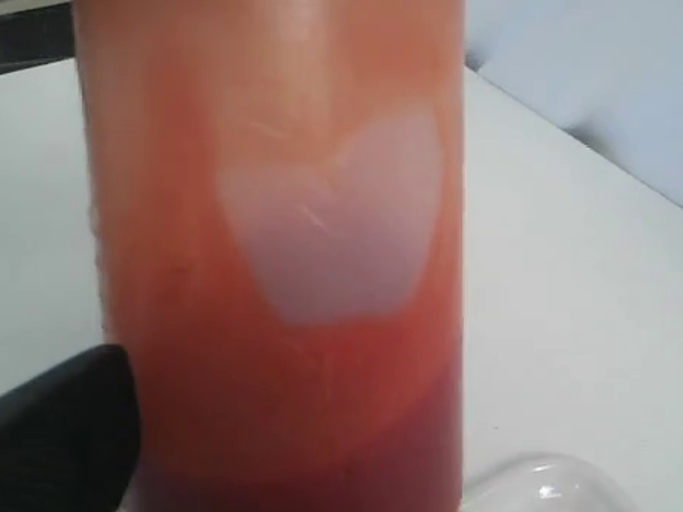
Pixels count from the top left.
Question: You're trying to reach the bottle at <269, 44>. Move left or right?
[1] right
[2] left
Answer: 2

